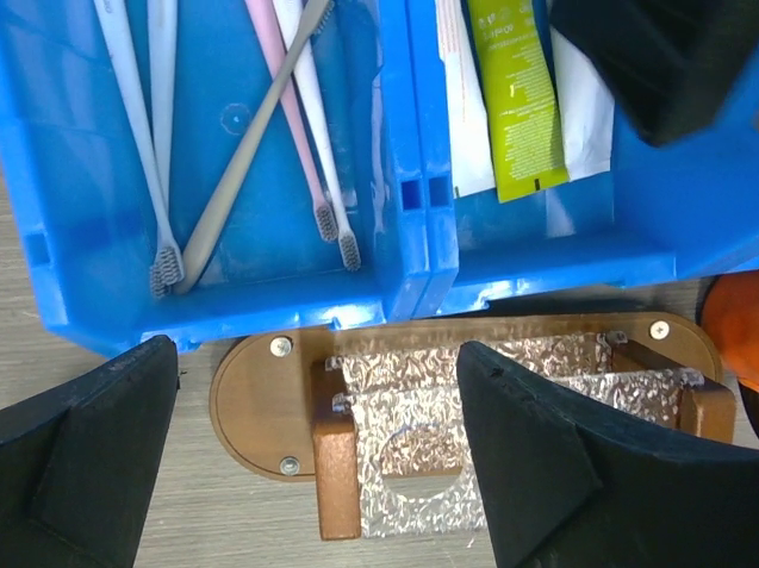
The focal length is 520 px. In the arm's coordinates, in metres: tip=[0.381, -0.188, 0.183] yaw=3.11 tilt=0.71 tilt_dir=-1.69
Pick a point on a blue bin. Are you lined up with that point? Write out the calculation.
Blue bin: pixel (277, 285)
Spot straight below the gripper: (301, 279)
Error right in the picture ≈ -0.014 m
Error up in the picture ≈ -0.004 m
Picture right, in the arm's axes = (cos(yaw), sin(yaw)) = (cos(3.11), sin(3.11)) = (-1.000, 0.032)
Picture up, in the arm's axes = (-sin(yaw), cos(yaw)) = (-0.032, -1.000)
Move = error right · picture right + error up · picture up = -0.014 · (-1.000, 0.032) + (-0.004) · (-0.032, -1.000) = (0.014, 0.004) m
Target = tip + move = (0.381, -0.188) + (0.014, 0.004) = (0.395, -0.184) m
Distance to move = √(0.014² + 0.004²) = 0.015 m
Lined up (within 0.02 m)? 0.015 < 0.02, so yes
